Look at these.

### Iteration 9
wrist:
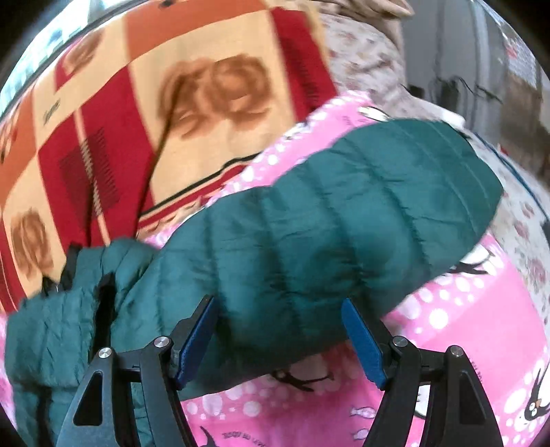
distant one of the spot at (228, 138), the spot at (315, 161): The spot at (228, 138)
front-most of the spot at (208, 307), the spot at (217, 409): The spot at (208, 307)
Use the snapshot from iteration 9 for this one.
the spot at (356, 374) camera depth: 14.6cm

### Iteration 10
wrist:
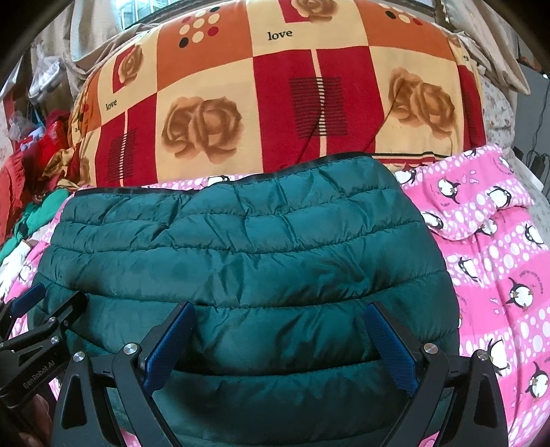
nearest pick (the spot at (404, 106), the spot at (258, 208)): The spot at (258, 208)
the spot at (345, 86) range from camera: 33.0cm
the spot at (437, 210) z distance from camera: 29.7cm
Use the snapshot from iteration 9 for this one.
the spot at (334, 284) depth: 12.8cm
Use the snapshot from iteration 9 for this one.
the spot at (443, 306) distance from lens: 11.1cm
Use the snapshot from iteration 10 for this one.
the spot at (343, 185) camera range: 17.9cm
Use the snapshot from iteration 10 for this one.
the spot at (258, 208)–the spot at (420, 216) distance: 14.6cm
